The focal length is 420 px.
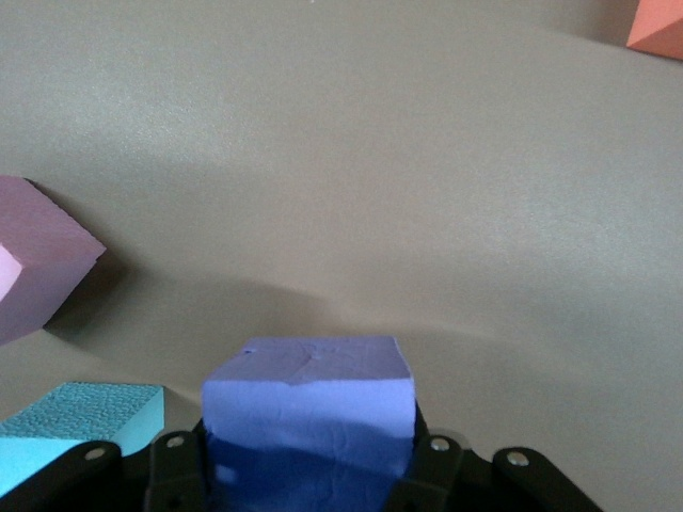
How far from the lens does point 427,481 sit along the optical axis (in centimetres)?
9.2

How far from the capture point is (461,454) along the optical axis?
0.366 feet

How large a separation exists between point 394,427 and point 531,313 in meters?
0.154

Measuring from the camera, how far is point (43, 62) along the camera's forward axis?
0.714 feet

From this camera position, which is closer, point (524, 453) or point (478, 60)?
point (524, 453)

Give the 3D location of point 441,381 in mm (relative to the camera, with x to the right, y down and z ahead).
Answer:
(56, 71, 241)

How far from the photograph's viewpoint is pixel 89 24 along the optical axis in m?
0.215

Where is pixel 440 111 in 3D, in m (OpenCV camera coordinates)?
(0.051, -0.080, 0.220)

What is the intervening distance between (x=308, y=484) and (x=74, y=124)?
0.221 metres

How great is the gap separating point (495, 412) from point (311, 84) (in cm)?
21.4

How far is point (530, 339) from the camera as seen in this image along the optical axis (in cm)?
23.7

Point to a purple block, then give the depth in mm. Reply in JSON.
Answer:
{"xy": [310, 411], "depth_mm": 112}

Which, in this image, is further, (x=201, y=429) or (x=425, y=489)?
(x=201, y=429)

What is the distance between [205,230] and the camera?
0.230 metres

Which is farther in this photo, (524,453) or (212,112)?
(212,112)

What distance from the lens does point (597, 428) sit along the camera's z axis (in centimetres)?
24.5

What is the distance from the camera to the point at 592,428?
245mm

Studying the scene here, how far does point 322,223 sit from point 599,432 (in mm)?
206
